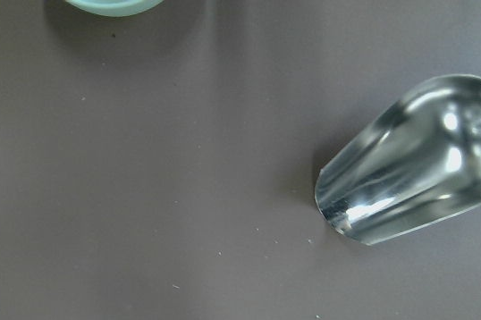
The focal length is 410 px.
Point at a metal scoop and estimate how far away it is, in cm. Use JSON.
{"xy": [412, 172], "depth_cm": 31.6}
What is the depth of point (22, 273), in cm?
35.6
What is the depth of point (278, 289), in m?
0.35
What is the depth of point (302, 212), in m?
0.34
